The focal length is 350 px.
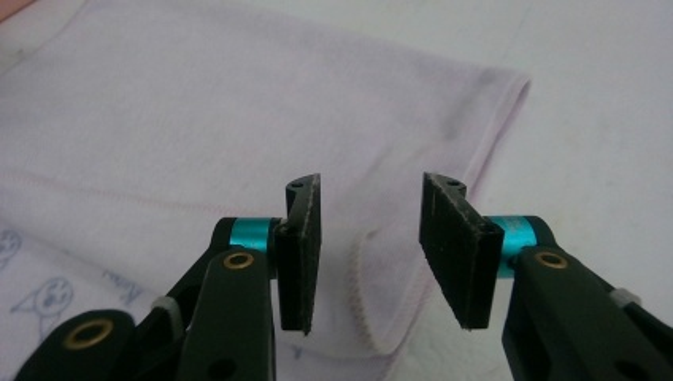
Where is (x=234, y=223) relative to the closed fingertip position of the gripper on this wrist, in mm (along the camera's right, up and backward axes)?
(-34, 0, 27)

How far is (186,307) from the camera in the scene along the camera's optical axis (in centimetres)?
6.8

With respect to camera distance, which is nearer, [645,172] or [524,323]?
[524,323]

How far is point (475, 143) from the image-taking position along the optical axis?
0.183 m

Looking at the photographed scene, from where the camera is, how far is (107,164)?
212 mm

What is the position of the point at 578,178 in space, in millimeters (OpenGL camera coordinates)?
(117, 6, -165)

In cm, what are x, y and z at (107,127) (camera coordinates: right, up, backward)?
(-15.3, 4.3, -22.9)

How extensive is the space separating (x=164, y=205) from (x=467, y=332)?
0.163 metres

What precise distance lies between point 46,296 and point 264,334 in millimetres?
180

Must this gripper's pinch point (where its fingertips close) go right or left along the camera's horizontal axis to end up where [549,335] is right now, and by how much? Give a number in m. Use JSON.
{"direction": "right", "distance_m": 0.026}

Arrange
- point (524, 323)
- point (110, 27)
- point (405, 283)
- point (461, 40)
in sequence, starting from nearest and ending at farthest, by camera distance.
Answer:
point (524, 323), point (405, 283), point (461, 40), point (110, 27)

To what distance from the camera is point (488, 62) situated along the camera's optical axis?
0.697ft

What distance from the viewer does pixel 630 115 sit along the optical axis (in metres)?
0.179

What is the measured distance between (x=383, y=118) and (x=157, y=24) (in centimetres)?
22.2

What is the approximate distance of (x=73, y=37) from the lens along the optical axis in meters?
0.298

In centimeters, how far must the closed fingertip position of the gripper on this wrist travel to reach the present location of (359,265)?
4.9

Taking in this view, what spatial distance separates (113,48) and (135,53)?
1.00 inches

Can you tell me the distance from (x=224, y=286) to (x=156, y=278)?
0.417ft

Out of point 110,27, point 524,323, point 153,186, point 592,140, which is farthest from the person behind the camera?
point 110,27

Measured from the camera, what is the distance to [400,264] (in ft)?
0.507

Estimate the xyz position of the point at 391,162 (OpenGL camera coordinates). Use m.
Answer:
(0.030, 0.015, -0.184)

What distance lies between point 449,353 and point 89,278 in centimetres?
17.4

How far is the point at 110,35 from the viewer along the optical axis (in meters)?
0.291

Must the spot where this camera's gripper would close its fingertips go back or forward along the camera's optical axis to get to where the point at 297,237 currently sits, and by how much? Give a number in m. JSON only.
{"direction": "back", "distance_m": 0.038}

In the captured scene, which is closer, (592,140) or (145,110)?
(592,140)

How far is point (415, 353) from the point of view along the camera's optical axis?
13.5cm

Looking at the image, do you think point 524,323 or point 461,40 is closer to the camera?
point 524,323
